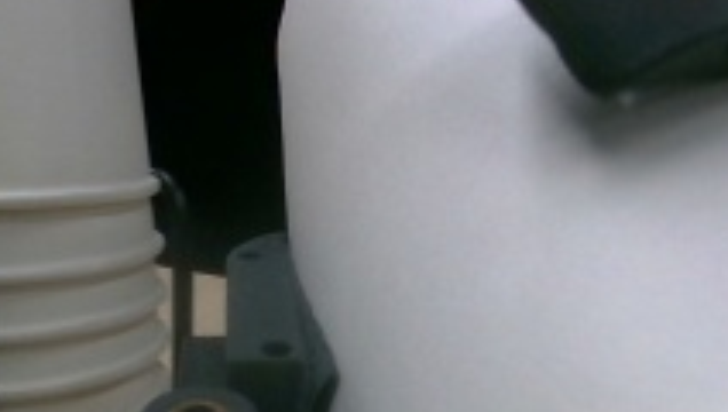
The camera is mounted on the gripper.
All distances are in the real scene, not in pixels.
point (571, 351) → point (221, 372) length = 4 centimetres
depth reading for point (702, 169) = 7 centimetres
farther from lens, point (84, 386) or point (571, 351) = Point (84, 386)
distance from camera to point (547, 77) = 8 centimetres
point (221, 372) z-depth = 9 centimetres
